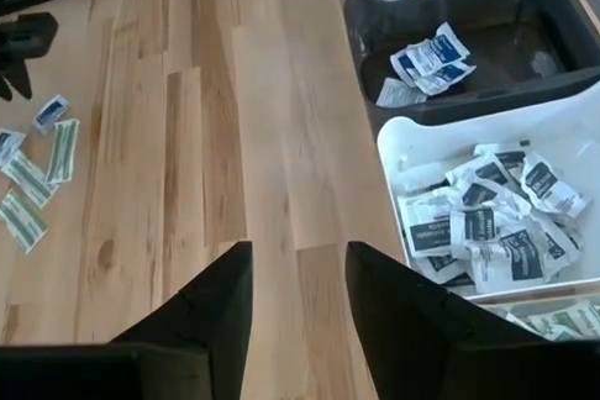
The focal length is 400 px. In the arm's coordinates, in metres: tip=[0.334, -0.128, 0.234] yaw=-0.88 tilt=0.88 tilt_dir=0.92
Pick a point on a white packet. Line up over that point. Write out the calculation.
White packet: at (557, 199)
Where the gripper would land: (358, 349)
Gap right in the image ~ 0.161 m
Gap up in the image ~ 0.101 m
Image right, in the arm's axes = (cos(yaw), sin(yaw)) = (cos(-0.88), sin(-0.88)) = (0.637, -0.771)
Image up, in the arm's axes = (-sin(yaw), cos(yaw)) = (0.771, 0.637)
Move = gap right * image right + gap up * image up = 0.161 * (0.637, -0.771) + 0.101 * (0.771, 0.637) = (0.180, -0.060) m
New position = tip + move = (0.334, -0.128) + (0.180, -0.060) = (0.514, -0.188) m
Length of the move = sqrt(0.180**2 + (-0.060)**2) = 0.190 m
Lined up already (within 0.02 m)? 0.190 >= 0.02, so no
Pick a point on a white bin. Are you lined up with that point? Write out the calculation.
White bin: at (589, 130)
Where the gripper would land: (358, 349)
Gap right in the image ~ 0.202 m
Gap up in the image ~ 0.158 m
Image right, in the arm's axes = (cos(yaw), sin(yaw)) = (cos(-0.88), sin(-0.88)) = (0.637, -0.771)
Image up, in the arm's axes = (-sin(yaw), cos(yaw)) = (0.771, 0.637)
Move = gap right * image right + gap up * image up = 0.202 * (0.637, -0.771) + 0.158 * (0.771, 0.637) = (0.250, -0.055) m
New position = tip + move = (0.334, -0.128) + (0.250, -0.055) = (0.584, -0.183) m
Length of the move = sqrt(0.250**2 + (-0.055)**2) = 0.256 m
Lined up (within 0.02 m)? 0.256 >= 0.02, so no
